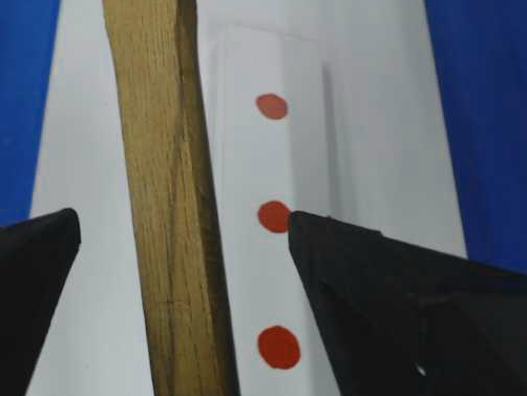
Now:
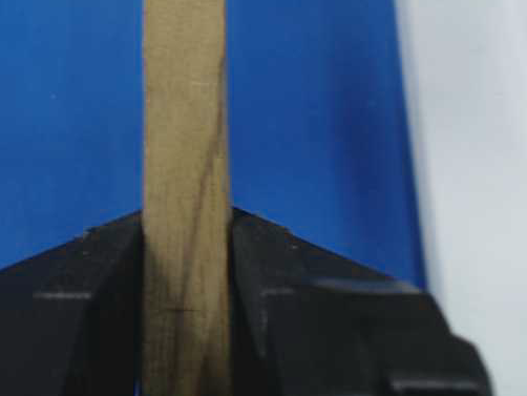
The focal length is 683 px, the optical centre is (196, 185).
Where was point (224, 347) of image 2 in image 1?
moved
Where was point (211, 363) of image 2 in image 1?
moved
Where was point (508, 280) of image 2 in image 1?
[81, 307]
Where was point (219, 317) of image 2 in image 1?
moved
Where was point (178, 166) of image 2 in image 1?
moved
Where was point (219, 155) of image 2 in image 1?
moved
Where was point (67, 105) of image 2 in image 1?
out of view
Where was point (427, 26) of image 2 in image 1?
[68, 82]
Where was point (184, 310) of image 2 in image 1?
moved
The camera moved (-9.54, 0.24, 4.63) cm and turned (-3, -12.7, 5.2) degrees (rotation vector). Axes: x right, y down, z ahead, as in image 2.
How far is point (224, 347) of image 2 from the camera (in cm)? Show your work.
In image 1: it moved, so can't triangulate
Estimated depth ~ 12.8 cm
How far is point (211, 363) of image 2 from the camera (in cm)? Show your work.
In image 1: it moved, so can't triangulate
Estimated depth ~ 12.8 cm
